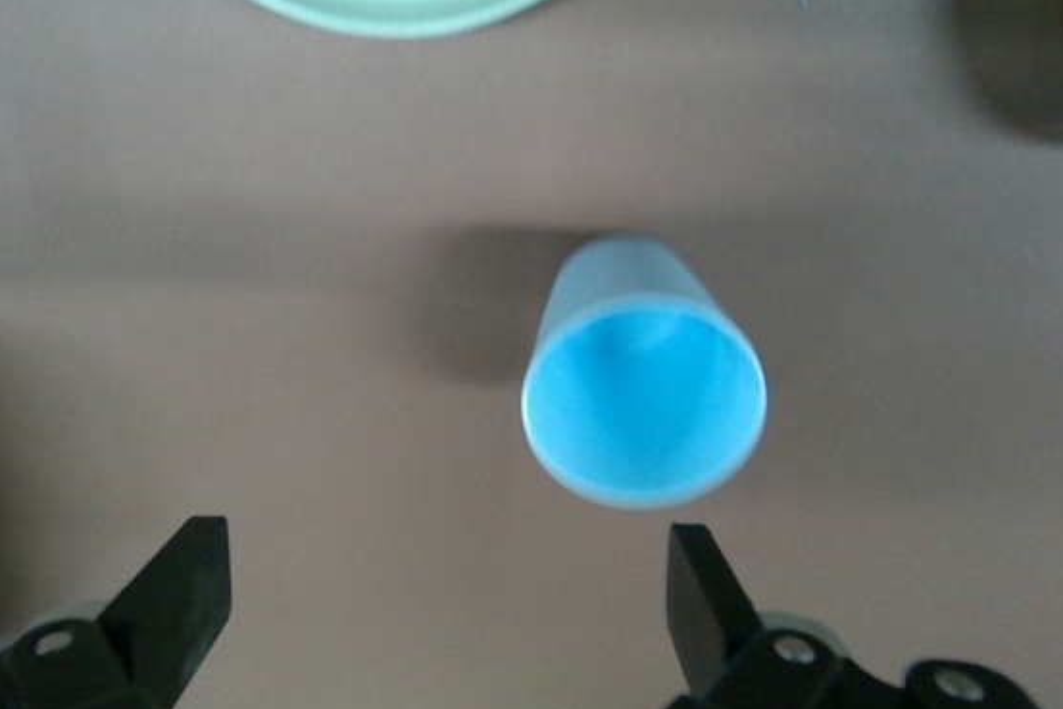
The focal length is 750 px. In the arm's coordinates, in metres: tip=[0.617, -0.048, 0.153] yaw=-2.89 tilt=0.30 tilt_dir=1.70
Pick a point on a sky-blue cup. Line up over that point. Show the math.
Sky-blue cup: pixel (644, 377)
Where the gripper would land: (485, 285)
Error right in the image ~ 0.066 m
Error up in the image ~ -0.032 m
Image right, in the arm's axes = (cos(yaw), sin(yaw)) = (cos(-2.89), sin(-2.89)) = (-0.969, -0.249)
Image up, in the arm's axes = (-sin(yaw), cos(yaw)) = (0.249, -0.969)
Move = error right * image right + error up * image up = 0.066 * (-0.969, -0.249) + (-0.032) * (0.249, -0.969) = (-0.072, 0.015) m
Goal = tip + move = (0.617, -0.048) + (-0.072, 0.015) = (0.545, -0.033) m
Distance to move = sqrt((-0.072)**2 + 0.015**2) = 0.074 m
Lined up already (within 0.02 m)? 0.074 >= 0.02, so no
